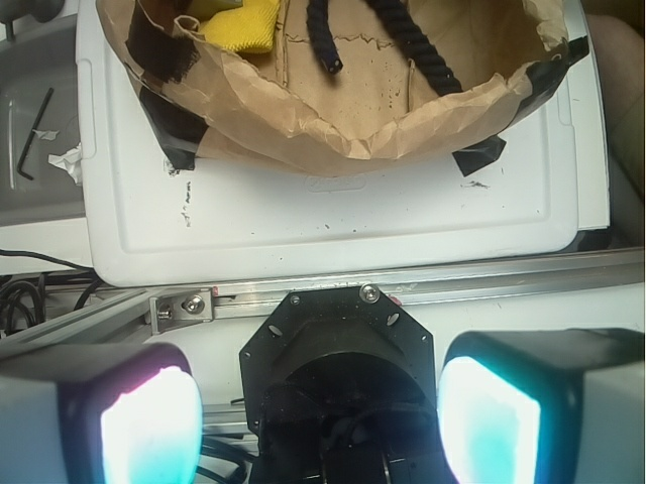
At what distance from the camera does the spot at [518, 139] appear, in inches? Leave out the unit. 11.3
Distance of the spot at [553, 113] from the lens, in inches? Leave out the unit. 11.3
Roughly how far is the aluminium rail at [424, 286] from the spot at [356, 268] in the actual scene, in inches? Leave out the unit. 2.4
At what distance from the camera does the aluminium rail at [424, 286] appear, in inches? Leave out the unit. 11.1
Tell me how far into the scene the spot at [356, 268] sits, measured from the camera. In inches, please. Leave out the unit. 11.2
